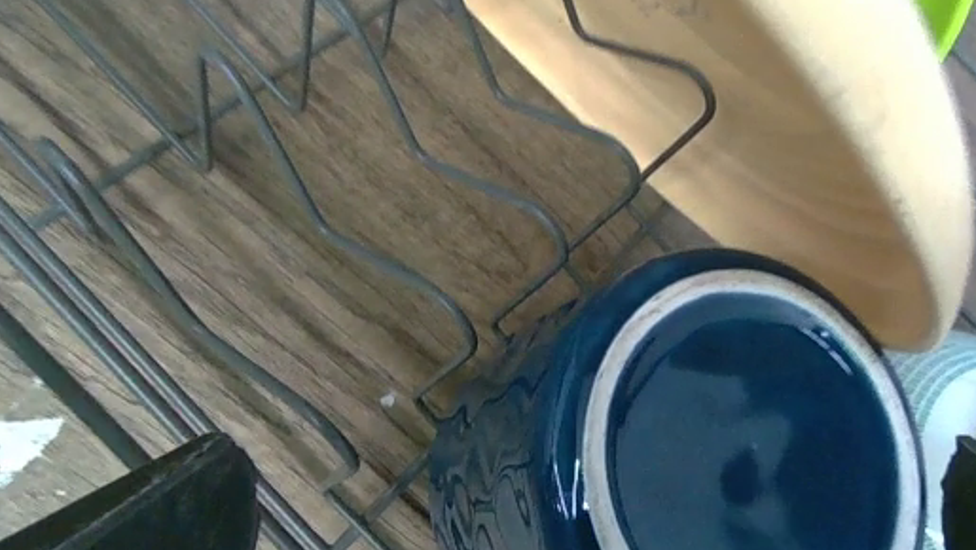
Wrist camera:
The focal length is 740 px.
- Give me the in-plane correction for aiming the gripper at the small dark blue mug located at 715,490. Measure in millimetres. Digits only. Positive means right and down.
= (20, 24)
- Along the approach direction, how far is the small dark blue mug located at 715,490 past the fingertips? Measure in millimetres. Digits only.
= 23
